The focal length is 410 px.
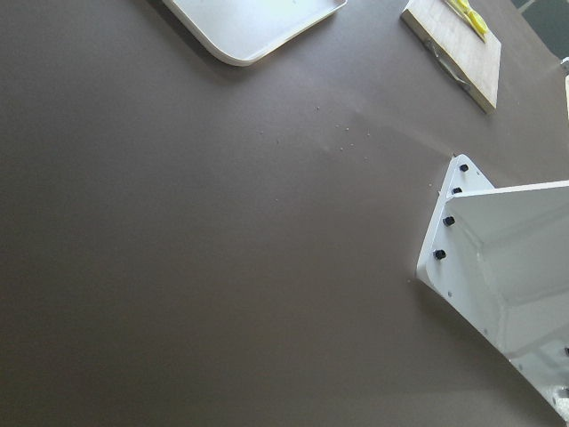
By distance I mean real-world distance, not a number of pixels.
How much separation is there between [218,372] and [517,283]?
0.357 metres

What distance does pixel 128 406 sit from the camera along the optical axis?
0.731 ft

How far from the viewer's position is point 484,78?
756 millimetres

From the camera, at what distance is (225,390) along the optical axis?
0.843 feet

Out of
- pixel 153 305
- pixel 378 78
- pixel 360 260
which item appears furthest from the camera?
pixel 378 78

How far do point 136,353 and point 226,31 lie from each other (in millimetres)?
306

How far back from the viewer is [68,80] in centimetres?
28.3

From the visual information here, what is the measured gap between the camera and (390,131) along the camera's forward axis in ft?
1.669

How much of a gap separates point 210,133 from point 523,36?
1182 mm

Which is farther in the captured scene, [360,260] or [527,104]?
[527,104]

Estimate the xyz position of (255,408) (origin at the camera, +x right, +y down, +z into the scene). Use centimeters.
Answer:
(-1.9, 12.3, 26.3)

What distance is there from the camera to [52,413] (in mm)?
203

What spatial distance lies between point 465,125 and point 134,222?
0.559 m

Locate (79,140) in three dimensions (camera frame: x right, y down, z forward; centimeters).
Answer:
(-13.4, -4.9, 27.0)

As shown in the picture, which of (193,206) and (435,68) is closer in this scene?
(193,206)

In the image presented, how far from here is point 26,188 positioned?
0.239m

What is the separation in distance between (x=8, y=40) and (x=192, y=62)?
0.137m

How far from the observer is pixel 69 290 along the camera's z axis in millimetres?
230

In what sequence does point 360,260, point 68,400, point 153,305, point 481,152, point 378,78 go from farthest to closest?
point 481,152 → point 378,78 → point 360,260 → point 153,305 → point 68,400

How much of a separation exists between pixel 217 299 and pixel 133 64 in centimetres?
19.3

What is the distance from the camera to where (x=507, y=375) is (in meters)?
0.434

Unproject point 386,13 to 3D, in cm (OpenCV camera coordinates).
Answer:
(16.2, -32.2, 65.8)

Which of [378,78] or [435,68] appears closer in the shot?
[378,78]
